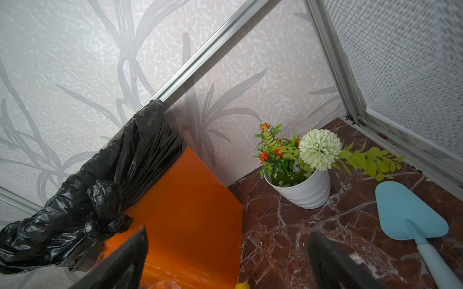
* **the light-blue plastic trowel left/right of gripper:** right
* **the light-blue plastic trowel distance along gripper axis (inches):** 5
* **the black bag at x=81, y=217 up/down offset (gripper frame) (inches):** down: 3
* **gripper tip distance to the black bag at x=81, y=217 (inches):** 8
